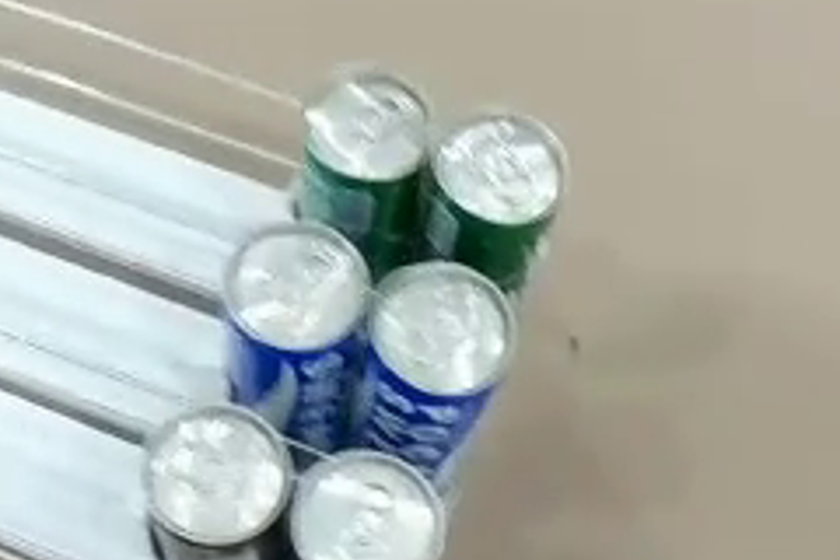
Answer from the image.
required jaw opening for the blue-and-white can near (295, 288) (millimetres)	46
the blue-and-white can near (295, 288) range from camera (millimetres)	446
